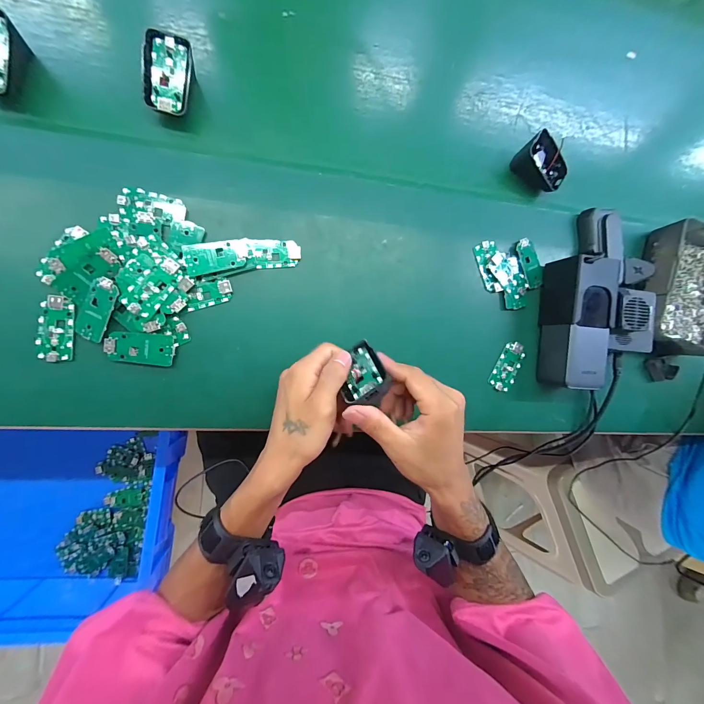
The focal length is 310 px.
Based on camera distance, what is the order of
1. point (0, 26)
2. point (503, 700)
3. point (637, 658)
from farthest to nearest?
point (637, 658)
point (0, 26)
point (503, 700)

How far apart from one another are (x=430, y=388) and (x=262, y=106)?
66.2 cm

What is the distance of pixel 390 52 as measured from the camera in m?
0.72

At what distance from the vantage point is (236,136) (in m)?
0.63

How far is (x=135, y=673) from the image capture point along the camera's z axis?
239 mm

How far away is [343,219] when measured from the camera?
14.43 inches

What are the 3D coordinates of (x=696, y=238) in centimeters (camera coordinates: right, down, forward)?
(47.5, -15.7, 43.4)

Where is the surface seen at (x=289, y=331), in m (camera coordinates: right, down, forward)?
(-0.072, -0.023, 0.361)

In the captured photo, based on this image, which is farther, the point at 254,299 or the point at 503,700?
the point at 254,299

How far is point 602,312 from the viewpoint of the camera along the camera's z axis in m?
0.37

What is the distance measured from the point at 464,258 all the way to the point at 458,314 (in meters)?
0.07

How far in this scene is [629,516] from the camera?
2.151ft

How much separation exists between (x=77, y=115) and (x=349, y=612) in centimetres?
61.1

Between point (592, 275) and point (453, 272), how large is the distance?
0.506 feet

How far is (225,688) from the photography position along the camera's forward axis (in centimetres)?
22.7

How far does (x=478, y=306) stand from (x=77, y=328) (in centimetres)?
44.7

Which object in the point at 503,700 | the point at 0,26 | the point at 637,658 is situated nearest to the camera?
the point at 503,700

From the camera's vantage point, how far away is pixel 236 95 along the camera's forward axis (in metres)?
0.59

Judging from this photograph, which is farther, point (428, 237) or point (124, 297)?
point (428, 237)

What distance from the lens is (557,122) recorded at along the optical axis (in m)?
0.44

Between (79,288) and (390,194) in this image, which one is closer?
(79,288)

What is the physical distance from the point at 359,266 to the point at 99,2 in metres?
0.40

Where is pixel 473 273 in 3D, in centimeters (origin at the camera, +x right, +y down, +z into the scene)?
(15.3, -10.0, 39.7)
